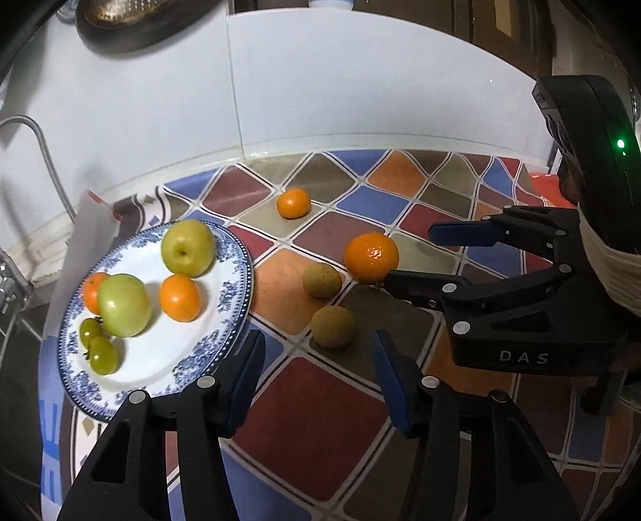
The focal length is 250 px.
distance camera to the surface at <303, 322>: 17 cm
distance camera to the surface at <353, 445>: 11 cm
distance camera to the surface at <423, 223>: 25 cm
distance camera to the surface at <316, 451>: 11 cm
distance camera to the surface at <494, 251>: 21 cm
